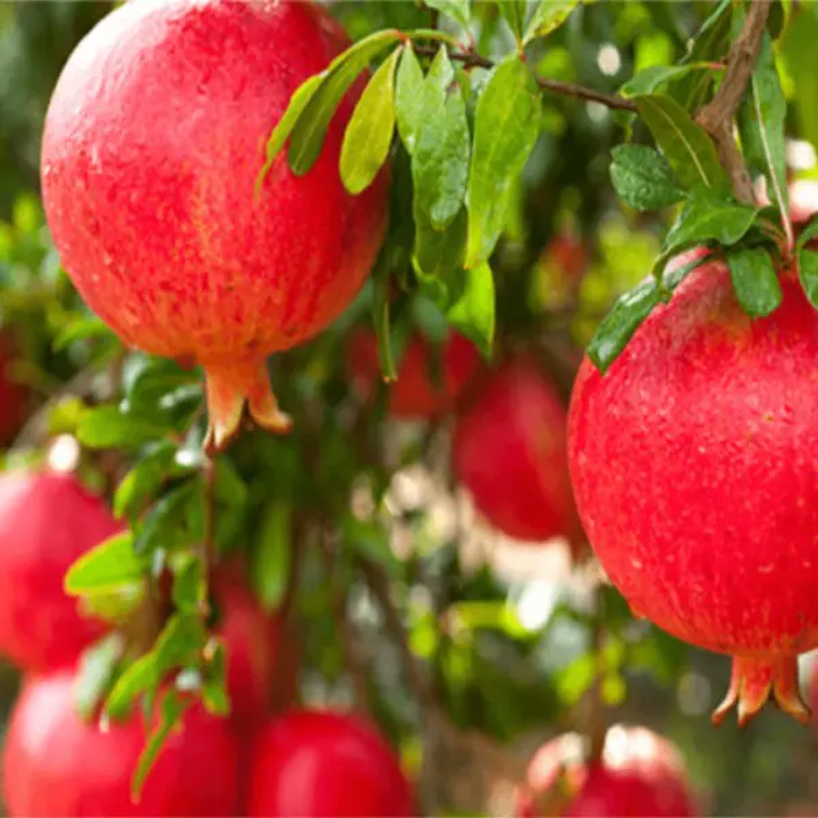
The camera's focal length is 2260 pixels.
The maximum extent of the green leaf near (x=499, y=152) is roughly 5.7 cm.
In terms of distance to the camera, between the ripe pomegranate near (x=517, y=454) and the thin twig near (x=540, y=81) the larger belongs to the ripe pomegranate.
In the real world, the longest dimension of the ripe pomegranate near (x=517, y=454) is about 8.3 cm.
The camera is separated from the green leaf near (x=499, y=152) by 59.7 cm.
